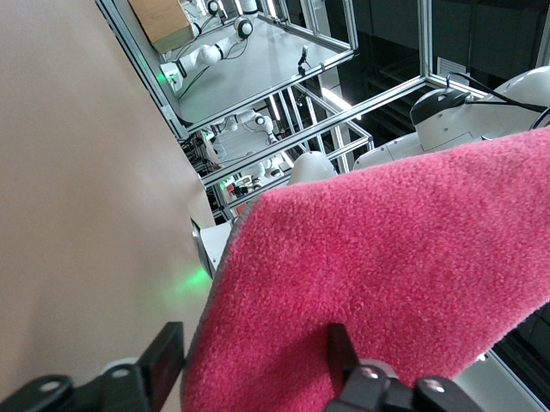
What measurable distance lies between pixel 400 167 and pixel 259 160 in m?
1.560

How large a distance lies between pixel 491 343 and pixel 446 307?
0.100 feet

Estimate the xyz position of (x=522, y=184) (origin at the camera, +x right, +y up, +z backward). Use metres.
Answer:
(0.122, 0.012, -0.165)

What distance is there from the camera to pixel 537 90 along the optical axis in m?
0.536

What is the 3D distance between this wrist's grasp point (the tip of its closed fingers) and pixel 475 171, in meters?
0.136

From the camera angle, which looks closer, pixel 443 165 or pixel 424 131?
pixel 443 165

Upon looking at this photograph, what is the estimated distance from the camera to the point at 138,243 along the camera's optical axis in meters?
0.467

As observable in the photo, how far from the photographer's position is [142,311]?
0.379 metres

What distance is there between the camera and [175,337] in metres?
0.145

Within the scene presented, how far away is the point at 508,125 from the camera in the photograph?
58.8 centimetres

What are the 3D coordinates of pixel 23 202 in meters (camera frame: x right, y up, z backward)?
(-0.208, 0.005, -0.270)

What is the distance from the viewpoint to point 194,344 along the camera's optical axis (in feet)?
0.478

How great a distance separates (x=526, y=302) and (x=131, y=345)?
0.321 metres

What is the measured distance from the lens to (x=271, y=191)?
6.28 inches

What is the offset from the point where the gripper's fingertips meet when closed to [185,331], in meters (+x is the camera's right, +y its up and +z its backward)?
(-0.121, -0.111, -0.307)

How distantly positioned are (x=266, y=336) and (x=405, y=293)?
6.6 centimetres

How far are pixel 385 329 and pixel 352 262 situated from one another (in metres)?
0.034

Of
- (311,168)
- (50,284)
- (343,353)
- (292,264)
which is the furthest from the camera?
(311,168)

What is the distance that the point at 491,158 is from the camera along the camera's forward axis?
0.167 meters

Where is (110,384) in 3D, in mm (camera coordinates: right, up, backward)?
(-53, -55, -105)

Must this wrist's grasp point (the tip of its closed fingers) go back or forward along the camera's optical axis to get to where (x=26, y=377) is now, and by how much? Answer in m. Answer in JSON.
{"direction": "forward", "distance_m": 0.035}

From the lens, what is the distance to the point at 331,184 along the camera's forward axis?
16.1cm

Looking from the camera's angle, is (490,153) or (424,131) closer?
(490,153)

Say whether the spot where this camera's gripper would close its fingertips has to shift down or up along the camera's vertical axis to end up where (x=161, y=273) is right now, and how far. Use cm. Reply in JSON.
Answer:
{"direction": "down", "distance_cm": 3.2}

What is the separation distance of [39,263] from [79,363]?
0.082m

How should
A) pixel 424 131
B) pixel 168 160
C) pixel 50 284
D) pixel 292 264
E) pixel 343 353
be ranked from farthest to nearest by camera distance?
pixel 168 160 → pixel 424 131 → pixel 50 284 → pixel 292 264 → pixel 343 353

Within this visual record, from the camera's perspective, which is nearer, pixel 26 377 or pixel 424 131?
pixel 26 377
